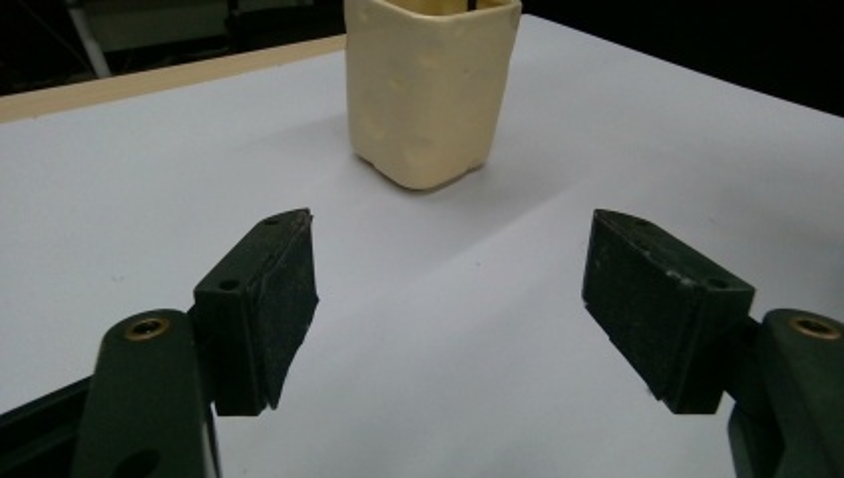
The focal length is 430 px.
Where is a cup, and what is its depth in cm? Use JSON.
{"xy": [428, 46], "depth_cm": 21.7}
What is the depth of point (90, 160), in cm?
28.8
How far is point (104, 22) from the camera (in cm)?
131.4
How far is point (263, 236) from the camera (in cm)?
9.1
